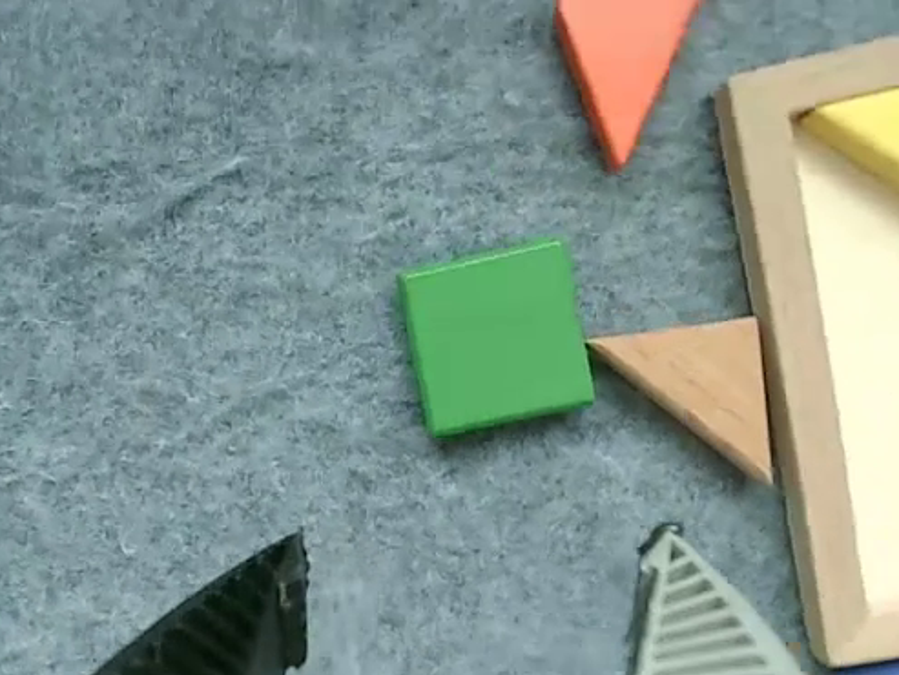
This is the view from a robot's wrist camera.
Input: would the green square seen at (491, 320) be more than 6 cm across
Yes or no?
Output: no
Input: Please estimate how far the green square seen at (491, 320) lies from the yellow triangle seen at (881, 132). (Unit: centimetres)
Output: 8.4 cm
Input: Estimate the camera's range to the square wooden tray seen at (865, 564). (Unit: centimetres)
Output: 17.4 cm
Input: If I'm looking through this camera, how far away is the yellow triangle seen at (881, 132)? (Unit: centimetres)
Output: 16.2 cm
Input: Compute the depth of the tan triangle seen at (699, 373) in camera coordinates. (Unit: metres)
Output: 0.169 m
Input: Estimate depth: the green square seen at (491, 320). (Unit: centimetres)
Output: 17.1 cm
